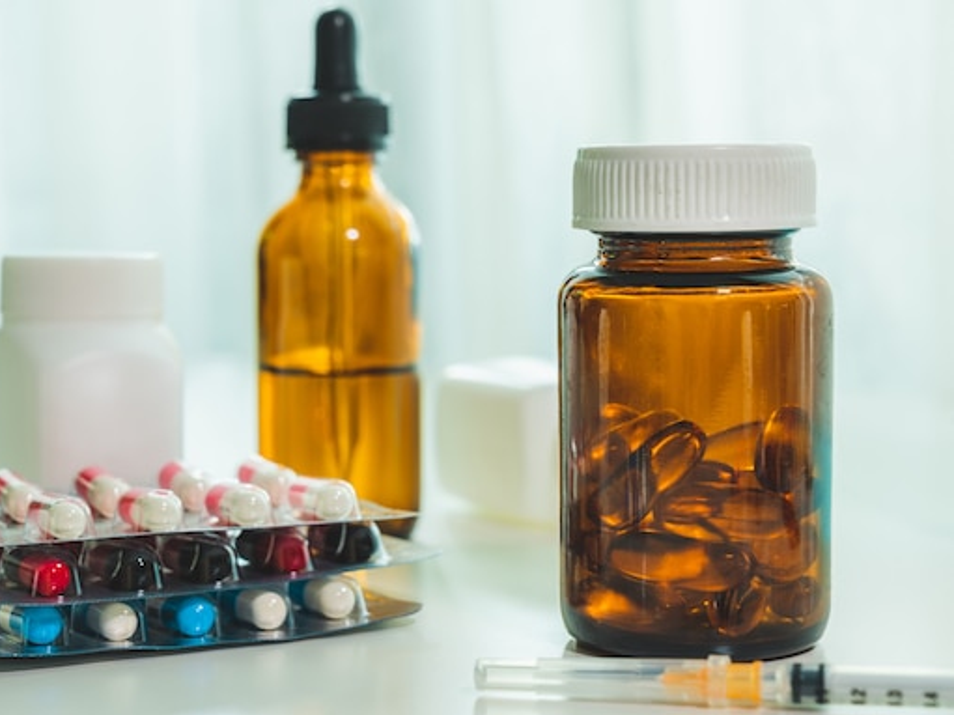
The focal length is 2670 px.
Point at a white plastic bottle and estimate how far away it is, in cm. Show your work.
Position in the image: (83, 370)
Edge pixels: (71, 488), (81, 256)
Apparent size = sqrt((81 - 71)^2 + (488 - 256)^2) = 232 px
Real size ≈ 4.9 cm
Distance from the camera = focal length * real size / apparent size = 2670 * 4.9 / 232 = 56.4 cm
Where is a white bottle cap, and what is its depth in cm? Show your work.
Position in the image: (693, 189)
Edge pixels: (574, 189), (814, 187)
Apparent size = sqrt((814 - 574)^2 + (189 - 187)^2) = 240 px
Real size ≈ 4.1 cm
Distance from the camera = focal length * real size / apparent size = 2670 * 4.1 / 240 = 45.6 cm
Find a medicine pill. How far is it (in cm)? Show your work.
Position in the image: (678, 560)
Edge pixels: (609, 551), (749, 570)
Apparent size = sqrt((749 - 609)^2 + (570 - 551)^2) = 141 px
Real size ≈ 2.4 cm
Distance from the camera = focal length * real size / apparent size = 2670 * 2.4 / 141 = 45.4 cm
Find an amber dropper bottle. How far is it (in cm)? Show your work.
Position in the image: (340, 297)
Edge pixels: (329, 14), (385, 529)
Apparent size = sqrt((385 - 329)^2 + (529 - 14)^2) = 518 px
Real size ≈ 11.4 cm
Distance from the camera = focal length * real size / apparent size = 2670 * 11.4 / 518 = 58.8 cm
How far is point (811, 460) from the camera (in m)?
0.465
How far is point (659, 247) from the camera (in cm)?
46.4
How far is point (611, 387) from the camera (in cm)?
46.4
